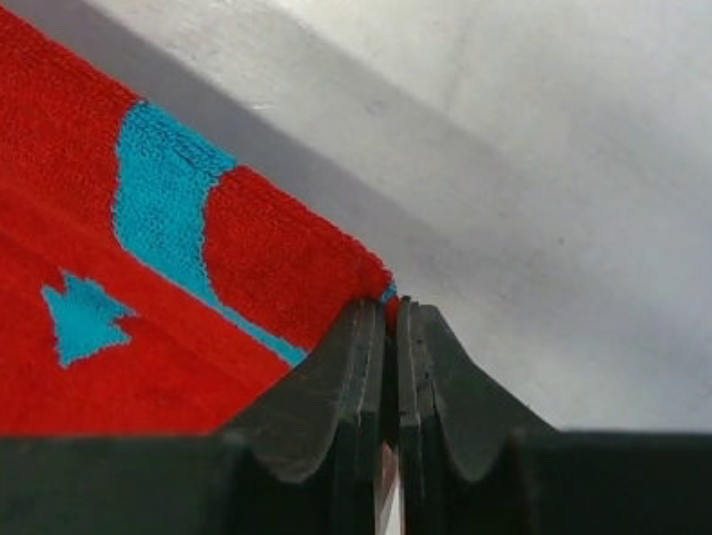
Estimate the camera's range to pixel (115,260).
about 7.6 in
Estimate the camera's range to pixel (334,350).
about 4.3 in
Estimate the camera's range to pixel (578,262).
about 8.3 in
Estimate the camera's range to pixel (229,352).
about 8.0 in
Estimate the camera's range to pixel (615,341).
about 8.7 in
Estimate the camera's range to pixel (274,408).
about 3.5 in
